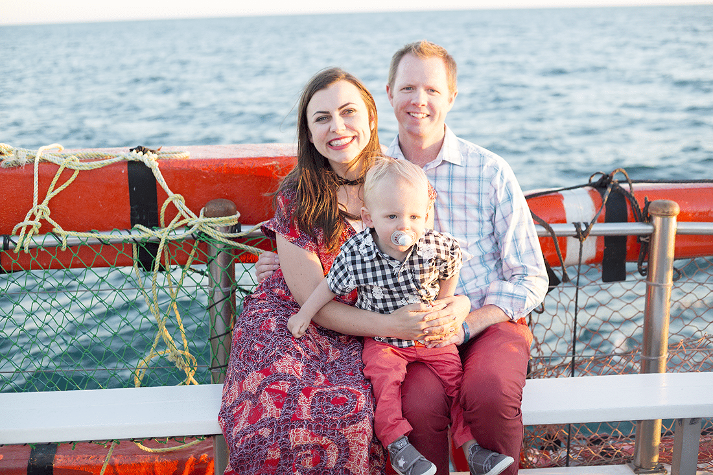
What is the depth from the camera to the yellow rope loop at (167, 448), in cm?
240.0
